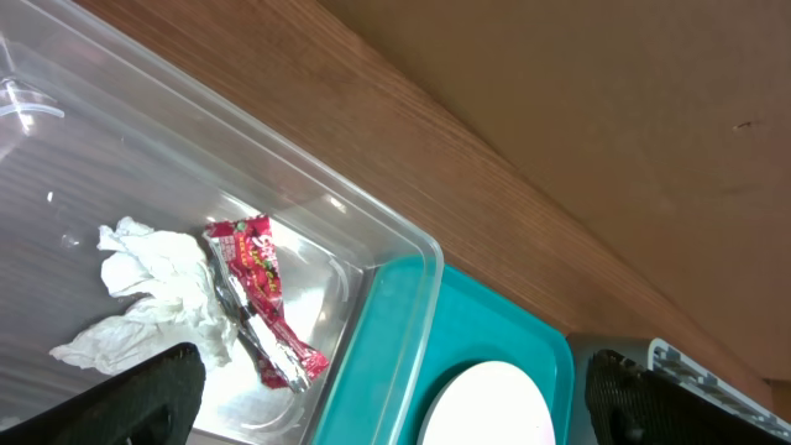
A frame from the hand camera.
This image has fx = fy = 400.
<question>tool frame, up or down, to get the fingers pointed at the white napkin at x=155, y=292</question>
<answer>down</answer>
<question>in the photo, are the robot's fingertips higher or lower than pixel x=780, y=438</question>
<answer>higher</answer>
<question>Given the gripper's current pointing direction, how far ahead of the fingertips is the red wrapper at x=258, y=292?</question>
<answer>16.2cm</answer>
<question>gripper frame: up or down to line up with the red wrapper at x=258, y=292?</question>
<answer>down</answer>
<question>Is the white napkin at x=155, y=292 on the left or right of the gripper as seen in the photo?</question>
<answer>left</answer>
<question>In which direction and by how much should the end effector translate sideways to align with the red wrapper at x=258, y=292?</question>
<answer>9.7cm to the left</answer>
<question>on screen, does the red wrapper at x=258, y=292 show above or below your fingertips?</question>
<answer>above</answer>
